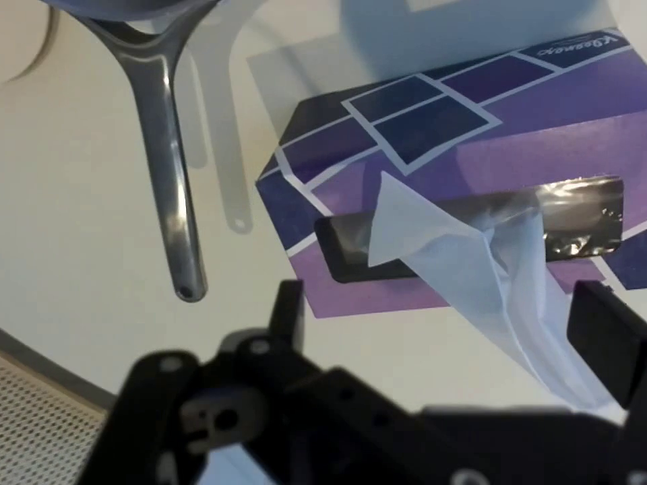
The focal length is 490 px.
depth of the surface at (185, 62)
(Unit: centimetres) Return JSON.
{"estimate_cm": 39.2}
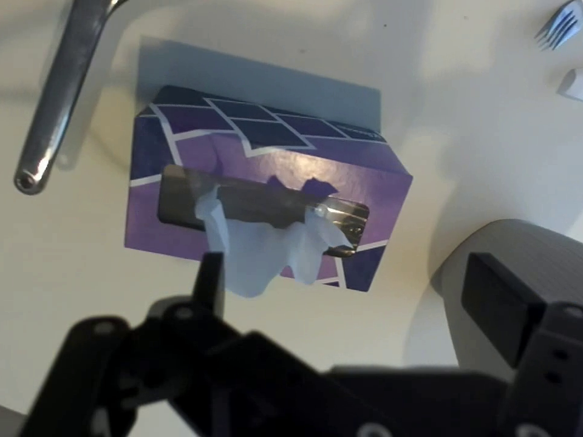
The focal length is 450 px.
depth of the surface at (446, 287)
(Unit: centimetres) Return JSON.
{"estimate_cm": 54.7}
